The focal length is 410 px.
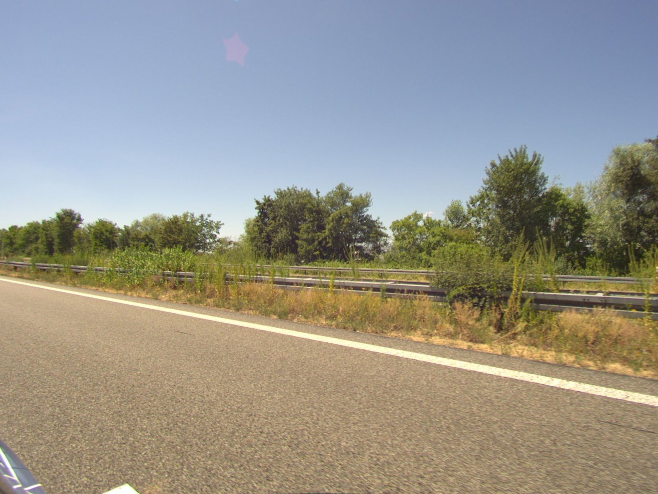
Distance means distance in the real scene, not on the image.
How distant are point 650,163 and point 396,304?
2401cm

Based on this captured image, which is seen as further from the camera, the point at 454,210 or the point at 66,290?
the point at 454,210

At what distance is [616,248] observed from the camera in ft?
81.5

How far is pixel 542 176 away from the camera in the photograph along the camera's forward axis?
2737 centimetres

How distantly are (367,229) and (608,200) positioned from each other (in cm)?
2140

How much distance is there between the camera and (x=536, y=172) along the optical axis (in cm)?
2652

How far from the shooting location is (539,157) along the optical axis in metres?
28.0

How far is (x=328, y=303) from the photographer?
932cm

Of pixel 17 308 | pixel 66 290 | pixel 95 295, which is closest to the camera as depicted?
pixel 17 308

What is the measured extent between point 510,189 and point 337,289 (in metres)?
21.5

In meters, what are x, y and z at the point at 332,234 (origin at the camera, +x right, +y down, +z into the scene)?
(0.26, -1.18, 39.47)

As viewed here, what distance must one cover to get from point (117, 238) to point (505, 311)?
3328 inches

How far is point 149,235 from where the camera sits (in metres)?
69.5

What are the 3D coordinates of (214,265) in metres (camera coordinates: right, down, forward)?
(-3.47, 0.55, 12.34)

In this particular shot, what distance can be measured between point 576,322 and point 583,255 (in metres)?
23.4

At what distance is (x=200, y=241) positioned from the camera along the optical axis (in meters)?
57.2

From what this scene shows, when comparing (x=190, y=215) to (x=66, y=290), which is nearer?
(x=66, y=290)

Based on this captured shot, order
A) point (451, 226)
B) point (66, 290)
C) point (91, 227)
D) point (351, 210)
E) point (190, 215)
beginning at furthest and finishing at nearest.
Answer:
point (91, 227) → point (190, 215) → point (351, 210) → point (451, 226) → point (66, 290)

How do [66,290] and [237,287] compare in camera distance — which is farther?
[66,290]

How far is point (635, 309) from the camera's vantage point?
589cm

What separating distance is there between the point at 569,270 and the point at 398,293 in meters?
21.3

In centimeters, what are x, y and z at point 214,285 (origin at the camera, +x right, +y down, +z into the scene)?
(-340, 111, 1214)

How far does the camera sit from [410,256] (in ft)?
116
